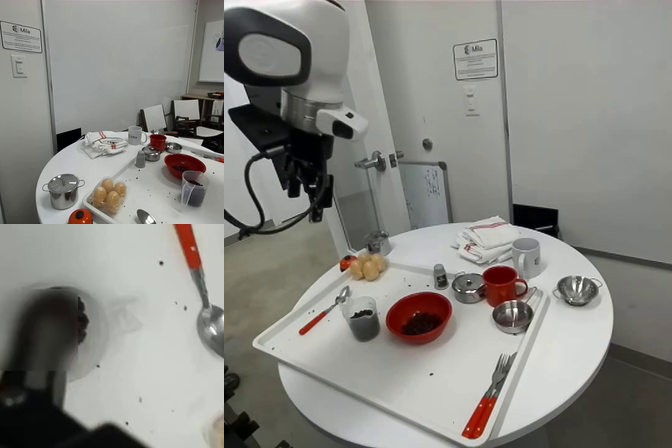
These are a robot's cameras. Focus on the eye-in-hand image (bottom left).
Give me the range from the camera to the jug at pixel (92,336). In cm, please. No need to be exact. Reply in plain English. The image puts the jug at pixel (92,336) at a depth of 55 centimeters.
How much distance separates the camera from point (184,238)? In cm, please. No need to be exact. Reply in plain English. The depth of point (184,238) is 57 centimeters.
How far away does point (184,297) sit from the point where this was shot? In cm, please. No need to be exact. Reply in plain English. The distance from the camera to point (184,297) is 58 centimeters.
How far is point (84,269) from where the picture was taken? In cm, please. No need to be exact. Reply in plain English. Seen from the camera, point (84,269) lies at a depth of 54 centimeters.
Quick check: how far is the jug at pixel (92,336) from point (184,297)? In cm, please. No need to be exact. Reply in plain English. The jug at pixel (92,336) and point (184,297) sit about 11 centimeters from each other.
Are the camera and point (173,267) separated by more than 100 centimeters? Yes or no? no
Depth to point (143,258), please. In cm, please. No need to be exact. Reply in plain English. In this image, the depth of point (143,258) is roughly 56 centimeters.
